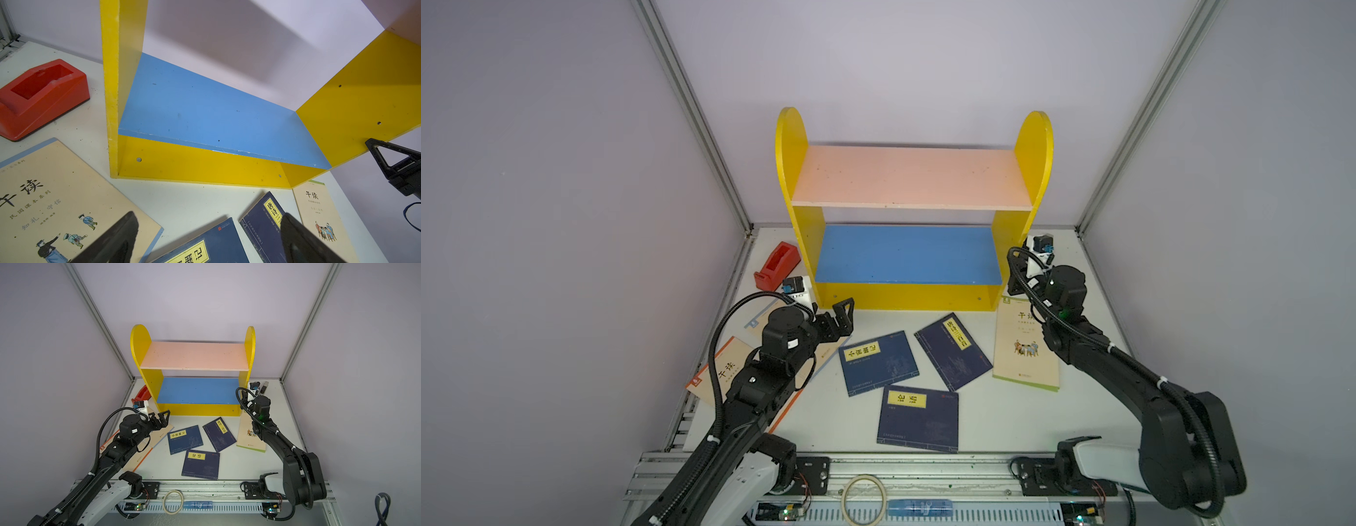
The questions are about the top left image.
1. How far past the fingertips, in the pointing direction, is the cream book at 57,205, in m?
0.096 m
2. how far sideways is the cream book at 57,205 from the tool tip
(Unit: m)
left by 0.236 m
